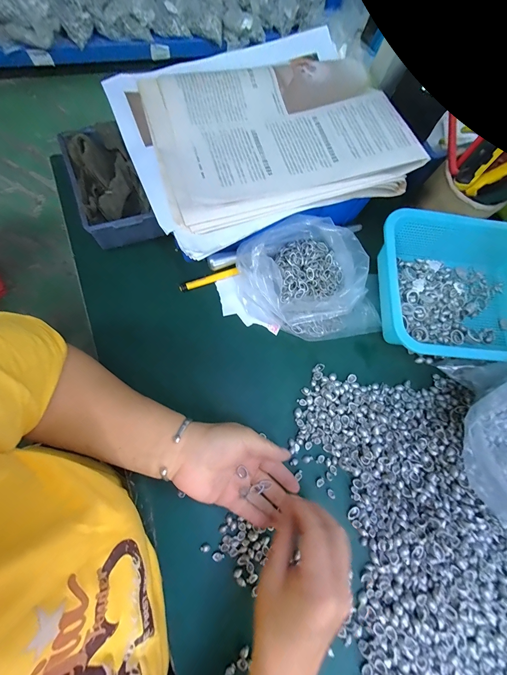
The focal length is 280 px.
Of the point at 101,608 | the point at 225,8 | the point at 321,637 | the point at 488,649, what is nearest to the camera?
the point at 101,608

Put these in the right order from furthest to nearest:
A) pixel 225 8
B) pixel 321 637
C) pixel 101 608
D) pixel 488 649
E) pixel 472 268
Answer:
pixel 225 8, pixel 472 268, pixel 488 649, pixel 321 637, pixel 101 608

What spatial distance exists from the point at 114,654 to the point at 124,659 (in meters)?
0.014

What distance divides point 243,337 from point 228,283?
7.7 cm

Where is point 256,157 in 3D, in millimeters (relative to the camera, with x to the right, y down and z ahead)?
(4, -198, 306)

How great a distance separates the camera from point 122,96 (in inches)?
12.38

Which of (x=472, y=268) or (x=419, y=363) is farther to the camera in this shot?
(x=472, y=268)

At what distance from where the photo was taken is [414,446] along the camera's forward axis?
0.337 meters

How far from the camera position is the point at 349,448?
342 millimetres

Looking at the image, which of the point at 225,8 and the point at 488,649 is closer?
the point at 488,649

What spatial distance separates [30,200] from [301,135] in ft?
4.634

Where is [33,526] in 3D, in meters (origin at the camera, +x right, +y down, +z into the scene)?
(-0.113, 0.097, 0.143)

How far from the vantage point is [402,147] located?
0.999 feet

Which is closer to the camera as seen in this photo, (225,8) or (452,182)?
(452,182)

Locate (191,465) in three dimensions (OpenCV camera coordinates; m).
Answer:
(-0.056, 0.117, 0.253)

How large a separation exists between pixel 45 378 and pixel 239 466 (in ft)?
0.635

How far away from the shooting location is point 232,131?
31.4 centimetres

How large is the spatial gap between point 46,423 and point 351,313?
365mm

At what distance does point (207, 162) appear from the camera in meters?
0.301

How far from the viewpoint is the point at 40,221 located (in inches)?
47.88

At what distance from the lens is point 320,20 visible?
127.5cm

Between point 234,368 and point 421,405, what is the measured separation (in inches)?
9.77

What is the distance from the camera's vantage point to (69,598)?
0.509 ft
